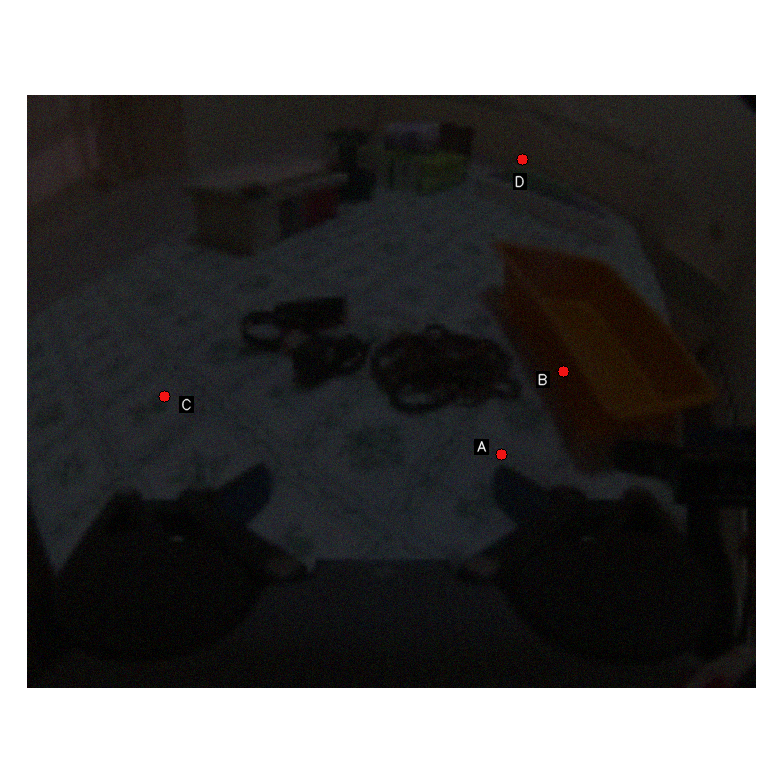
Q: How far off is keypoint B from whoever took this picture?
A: Its depth is about 28 cm.
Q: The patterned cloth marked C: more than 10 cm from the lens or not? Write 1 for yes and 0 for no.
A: 1
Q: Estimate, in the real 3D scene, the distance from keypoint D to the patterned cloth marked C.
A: My estimate is 177 cm.
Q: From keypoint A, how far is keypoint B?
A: Roughly 10 cm in a straight line.
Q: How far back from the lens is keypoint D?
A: 130 cm from the camera.
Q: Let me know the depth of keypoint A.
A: That's 24 cm.
